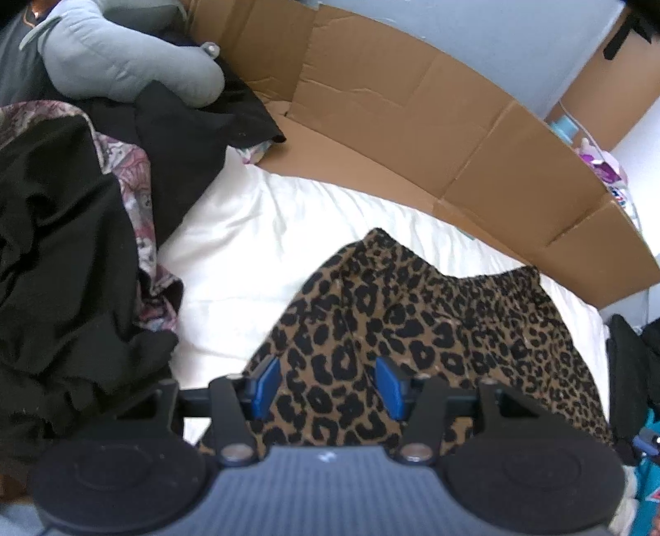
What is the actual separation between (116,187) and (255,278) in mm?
160

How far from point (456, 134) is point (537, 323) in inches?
12.03

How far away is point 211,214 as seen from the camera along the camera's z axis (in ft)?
0.954

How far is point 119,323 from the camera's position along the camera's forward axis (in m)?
0.185

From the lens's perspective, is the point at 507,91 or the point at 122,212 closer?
the point at 122,212

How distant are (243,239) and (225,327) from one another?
0.312 ft

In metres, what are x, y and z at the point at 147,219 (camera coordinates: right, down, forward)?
(-0.146, -0.053, 0.209)

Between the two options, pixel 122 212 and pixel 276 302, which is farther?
pixel 276 302

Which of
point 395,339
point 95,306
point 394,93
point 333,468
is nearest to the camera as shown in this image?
point 333,468

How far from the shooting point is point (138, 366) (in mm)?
185

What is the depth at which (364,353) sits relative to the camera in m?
0.257

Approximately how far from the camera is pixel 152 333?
0.656ft

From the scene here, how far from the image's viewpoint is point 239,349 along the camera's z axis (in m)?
0.261

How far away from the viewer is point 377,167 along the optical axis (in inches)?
18.29

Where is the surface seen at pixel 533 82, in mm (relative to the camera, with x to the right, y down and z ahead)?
(319, -311, 298)

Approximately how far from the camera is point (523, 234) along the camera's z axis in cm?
46.6

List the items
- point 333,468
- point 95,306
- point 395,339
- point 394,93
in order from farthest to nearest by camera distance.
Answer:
point 394,93 > point 395,339 > point 95,306 > point 333,468

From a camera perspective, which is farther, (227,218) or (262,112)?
(262,112)

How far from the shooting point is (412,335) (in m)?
0.288

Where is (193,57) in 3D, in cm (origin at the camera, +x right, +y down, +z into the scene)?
(-16.1, -27.4, 25.6)

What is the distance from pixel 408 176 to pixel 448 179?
7.0 centimetres

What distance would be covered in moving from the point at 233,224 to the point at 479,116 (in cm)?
37.3

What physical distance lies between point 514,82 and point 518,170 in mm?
147
